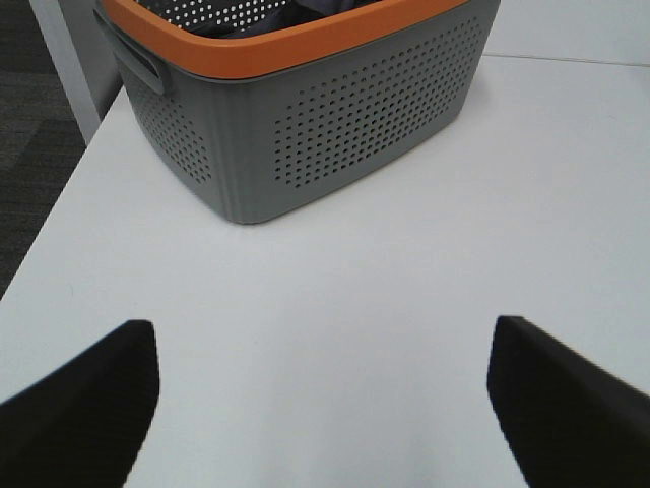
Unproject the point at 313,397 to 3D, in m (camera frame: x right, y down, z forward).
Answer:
(-0.007, 0.127, 0.366)

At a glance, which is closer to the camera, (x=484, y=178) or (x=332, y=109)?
(x=332, y=109)

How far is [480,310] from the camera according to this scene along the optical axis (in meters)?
0.422

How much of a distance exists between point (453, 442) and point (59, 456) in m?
0.323

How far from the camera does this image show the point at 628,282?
44.9cm

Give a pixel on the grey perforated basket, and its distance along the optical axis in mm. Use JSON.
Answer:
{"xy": [336, 112], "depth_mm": 419}

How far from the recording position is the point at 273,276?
43.7 cm

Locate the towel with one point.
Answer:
(270, 23)

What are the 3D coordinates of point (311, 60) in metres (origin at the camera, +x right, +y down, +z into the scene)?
(-0.008, -0.113, 0.351)

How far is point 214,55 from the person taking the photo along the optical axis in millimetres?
319

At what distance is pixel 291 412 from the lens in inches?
14.10

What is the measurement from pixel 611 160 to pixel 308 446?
45.4 centimetres

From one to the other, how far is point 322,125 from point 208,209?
0.146m

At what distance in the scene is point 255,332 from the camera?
0.399 m

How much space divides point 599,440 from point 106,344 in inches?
3.55

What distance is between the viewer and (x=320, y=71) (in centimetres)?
37.4

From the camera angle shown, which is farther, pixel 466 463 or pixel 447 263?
pixel 447 263

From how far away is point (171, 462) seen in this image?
0.333 metres

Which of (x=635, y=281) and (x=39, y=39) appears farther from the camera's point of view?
(x=39, y=39)
